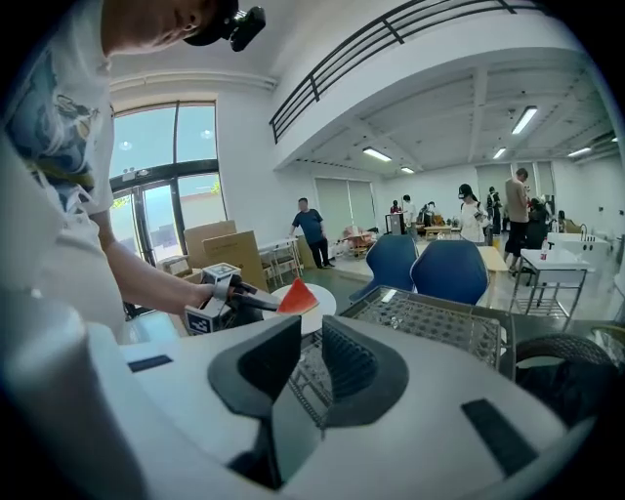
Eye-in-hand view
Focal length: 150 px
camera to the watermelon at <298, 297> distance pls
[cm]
about 28 cm

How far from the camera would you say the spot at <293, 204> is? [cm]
about 355 cm

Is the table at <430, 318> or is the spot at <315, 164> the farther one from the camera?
the spot at <315, 164>

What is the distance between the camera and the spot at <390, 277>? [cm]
about 106 cm

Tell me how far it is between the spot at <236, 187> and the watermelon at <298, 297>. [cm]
about 320 cm

